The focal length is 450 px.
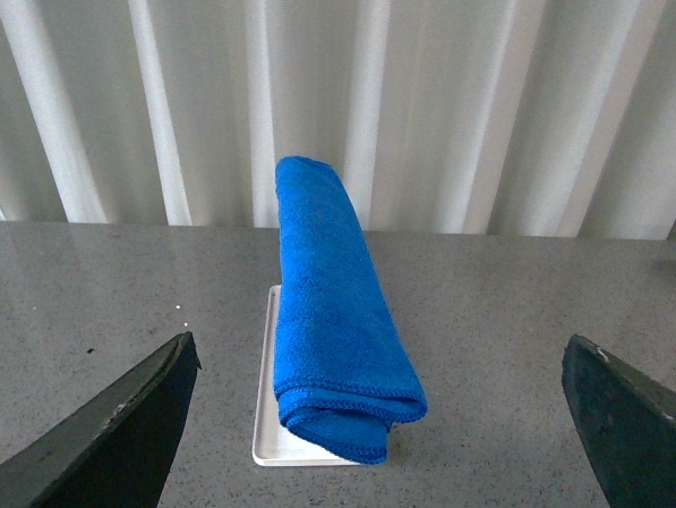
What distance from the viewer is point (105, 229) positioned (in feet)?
2.32

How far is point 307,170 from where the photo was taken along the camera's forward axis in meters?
0.51

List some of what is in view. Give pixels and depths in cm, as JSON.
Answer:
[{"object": "folded bright blue microfibre towel", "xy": [335, 319], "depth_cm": 31.6}]

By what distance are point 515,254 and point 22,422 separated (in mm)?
655

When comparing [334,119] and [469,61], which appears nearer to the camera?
[469,61]

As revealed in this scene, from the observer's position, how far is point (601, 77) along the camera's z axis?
23.37 inches

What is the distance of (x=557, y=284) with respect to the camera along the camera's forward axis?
2.084 feet

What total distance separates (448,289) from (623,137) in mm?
363

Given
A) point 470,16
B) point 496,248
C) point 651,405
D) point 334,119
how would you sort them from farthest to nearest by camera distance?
point 496,248, point 334,119, point 470,16, point 651,405

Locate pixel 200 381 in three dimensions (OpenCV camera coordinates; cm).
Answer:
(-13.7, 12.7, 44.8)

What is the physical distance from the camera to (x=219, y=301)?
56.1 centimetres

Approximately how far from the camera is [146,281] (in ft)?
1.94

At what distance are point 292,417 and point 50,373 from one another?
1.039 feet

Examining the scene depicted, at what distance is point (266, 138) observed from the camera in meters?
0.64

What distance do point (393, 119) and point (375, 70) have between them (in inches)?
2.89

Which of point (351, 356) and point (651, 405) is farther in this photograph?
point (351, 356)

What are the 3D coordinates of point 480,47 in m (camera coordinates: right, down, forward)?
(0.187, -0.271, 0.594)

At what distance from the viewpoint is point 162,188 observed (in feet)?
2.27
